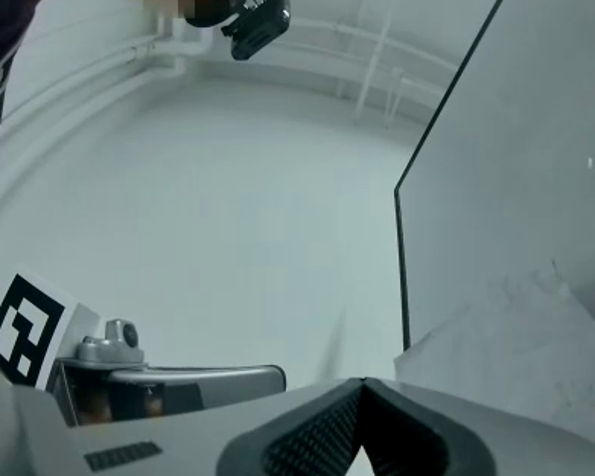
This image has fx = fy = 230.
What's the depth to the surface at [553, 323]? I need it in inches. It's roughly 2.9 in from the lens.
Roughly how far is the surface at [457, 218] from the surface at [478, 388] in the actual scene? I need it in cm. About 20.9 cm apart.
